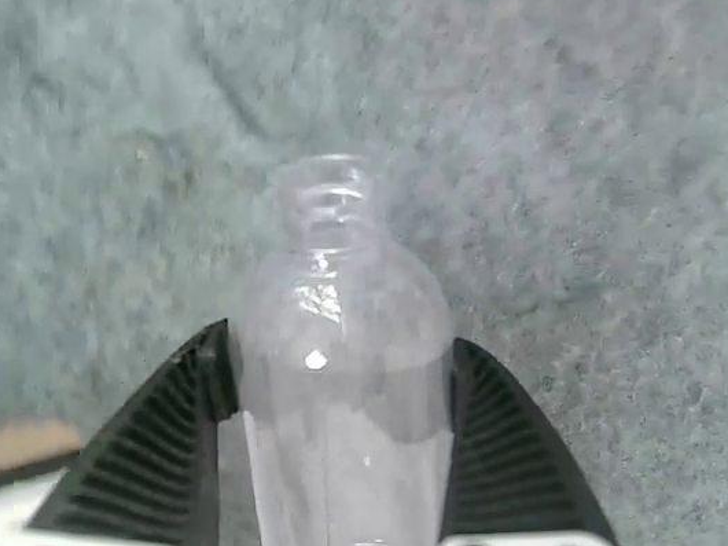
From the viewpoint of this shot, is the surface at (609,120) under 10 cm away? Write 1 for yes and 0 for no. 0
What distance separates the surface at (639,257) from the surface at (627,235)? about 1.0 cm
Depth of the surface at (662,513) from the viewer? about 26.4 cm
